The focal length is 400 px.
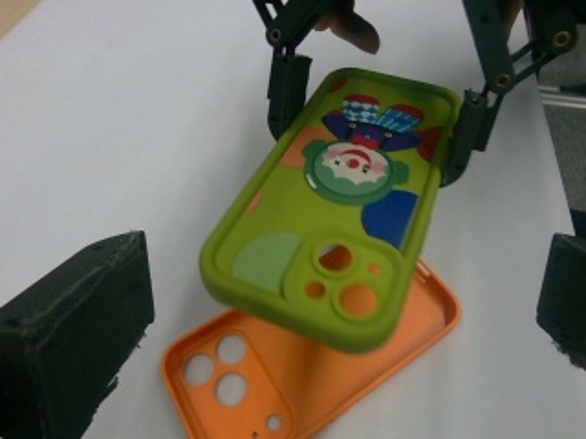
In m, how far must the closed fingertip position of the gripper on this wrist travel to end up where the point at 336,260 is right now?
0.03

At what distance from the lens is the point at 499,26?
140 mm

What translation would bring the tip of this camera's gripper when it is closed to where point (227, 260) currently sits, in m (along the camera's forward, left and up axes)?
(0.033, 0.038, -0.007)

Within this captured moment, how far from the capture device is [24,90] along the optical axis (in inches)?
13.51

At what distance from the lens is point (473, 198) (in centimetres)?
26.9

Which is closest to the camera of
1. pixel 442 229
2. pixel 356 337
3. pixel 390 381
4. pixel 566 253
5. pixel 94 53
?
pixel 566 253

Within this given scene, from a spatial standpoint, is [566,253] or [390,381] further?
[390,381]

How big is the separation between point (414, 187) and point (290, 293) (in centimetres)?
7.2

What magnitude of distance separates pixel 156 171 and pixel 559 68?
4.953 feet

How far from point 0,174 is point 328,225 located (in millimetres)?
266

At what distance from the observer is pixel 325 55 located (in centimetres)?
36.0

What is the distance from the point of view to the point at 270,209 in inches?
6.30

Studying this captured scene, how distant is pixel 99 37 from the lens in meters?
0.38

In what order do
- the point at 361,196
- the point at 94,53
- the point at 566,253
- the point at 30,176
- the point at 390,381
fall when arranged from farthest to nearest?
the point at 94,53 → the point at 30,176 → the point at 390,381 → the point at 361,196 → the point at 566,253

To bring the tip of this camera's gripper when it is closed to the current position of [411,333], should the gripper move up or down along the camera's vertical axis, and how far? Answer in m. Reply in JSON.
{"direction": "down", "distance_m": 0.056}

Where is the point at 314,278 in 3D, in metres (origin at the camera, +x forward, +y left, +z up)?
(0.139, -0.007, -0.021)

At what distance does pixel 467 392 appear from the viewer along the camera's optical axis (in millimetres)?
202

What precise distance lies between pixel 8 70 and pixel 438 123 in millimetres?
373

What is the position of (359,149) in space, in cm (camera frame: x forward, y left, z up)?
(18.1, -3.1, 3.2)

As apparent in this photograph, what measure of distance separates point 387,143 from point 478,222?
11.6 centimetres

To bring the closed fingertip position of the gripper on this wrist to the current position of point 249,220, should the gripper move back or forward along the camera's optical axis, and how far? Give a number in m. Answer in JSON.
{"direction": "forward", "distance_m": 0.044}

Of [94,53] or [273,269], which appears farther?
[94,53]

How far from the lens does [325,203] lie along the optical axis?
16.1cm

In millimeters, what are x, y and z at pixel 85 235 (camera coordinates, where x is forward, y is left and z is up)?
(263, 135, -10)

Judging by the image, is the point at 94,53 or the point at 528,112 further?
the point at 94,53

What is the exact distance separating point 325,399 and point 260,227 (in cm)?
10.2

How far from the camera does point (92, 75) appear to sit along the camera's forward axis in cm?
35.2
